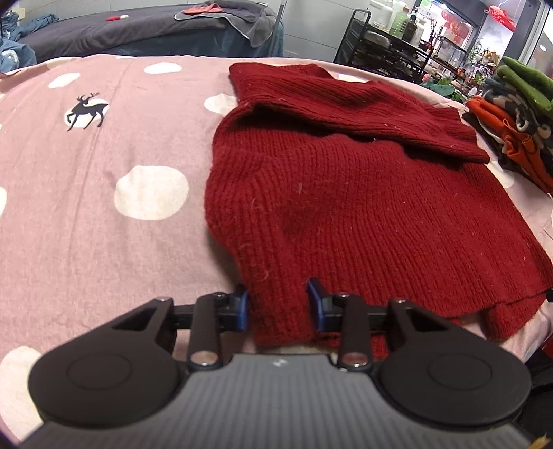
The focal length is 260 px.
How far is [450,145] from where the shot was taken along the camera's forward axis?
0.317m

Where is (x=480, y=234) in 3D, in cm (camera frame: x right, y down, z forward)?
(23.4, 1.0, 23.9)

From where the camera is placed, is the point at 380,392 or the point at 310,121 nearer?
the point at 380,392

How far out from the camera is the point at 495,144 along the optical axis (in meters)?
0.404

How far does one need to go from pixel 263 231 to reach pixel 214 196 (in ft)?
0.150

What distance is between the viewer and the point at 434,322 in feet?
0.255

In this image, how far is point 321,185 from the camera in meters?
0.204

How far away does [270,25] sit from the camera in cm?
76.3

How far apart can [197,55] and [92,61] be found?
1.617 ft

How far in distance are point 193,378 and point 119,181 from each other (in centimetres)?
20.1

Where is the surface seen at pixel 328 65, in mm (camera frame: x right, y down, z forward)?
(111, -368, 508)

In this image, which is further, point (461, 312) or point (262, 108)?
point (262, 108)

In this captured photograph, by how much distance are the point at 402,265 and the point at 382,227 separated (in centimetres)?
4.2

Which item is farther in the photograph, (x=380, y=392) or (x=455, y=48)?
(x=455, y=48)

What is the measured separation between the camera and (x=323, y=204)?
0.203 m

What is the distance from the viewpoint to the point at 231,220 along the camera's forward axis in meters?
0.148

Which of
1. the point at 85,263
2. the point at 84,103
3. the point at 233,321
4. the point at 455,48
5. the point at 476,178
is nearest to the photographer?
the point at 233,321

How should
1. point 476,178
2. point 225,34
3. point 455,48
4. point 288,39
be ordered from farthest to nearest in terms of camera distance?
point 455,48 → point 288,39 → point 225,34 → point 476,178

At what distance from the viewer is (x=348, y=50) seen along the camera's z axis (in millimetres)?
1032

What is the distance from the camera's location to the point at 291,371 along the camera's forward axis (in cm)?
5.9

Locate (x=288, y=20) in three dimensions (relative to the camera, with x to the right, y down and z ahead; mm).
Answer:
(47, -1222, 1191)

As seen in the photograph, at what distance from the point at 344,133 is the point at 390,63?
101.8 centimetres

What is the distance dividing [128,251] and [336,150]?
0.199 meters
